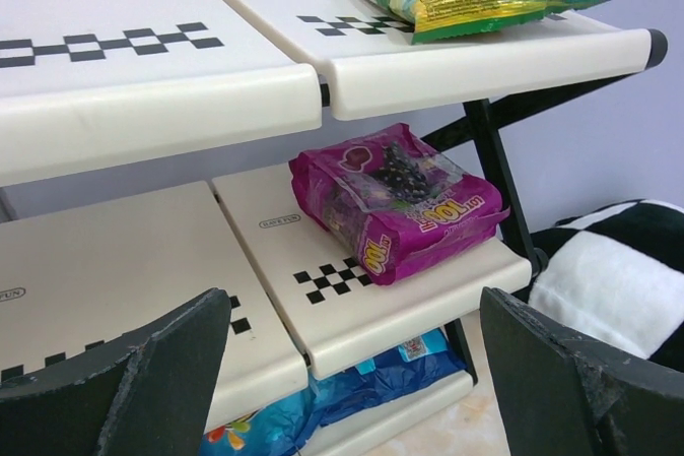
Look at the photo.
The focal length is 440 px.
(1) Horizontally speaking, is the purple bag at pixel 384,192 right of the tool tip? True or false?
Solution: true
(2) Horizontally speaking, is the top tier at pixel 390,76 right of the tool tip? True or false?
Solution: true
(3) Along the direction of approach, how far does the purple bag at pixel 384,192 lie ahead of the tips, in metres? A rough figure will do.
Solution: About 0.20 metres.
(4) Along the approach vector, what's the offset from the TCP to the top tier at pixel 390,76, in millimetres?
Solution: That'd be 96 millimetres.
